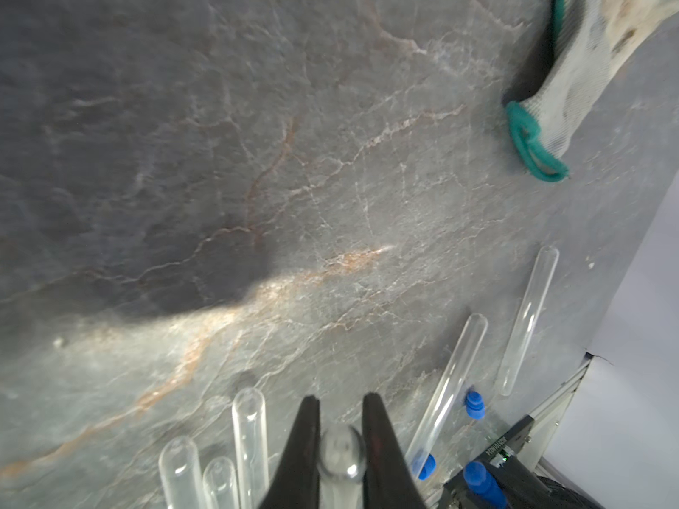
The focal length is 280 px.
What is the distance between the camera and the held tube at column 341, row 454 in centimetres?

Roughly 6.4 centimeters.

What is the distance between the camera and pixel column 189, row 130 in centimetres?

Roughly 8.0 centimeters.

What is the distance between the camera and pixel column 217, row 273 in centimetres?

Roughly 10.0 centimeters.

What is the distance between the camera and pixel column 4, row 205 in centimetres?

Roughly 6.6 centimeters.

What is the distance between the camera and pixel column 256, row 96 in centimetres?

Roughly 8.6 centimeters.

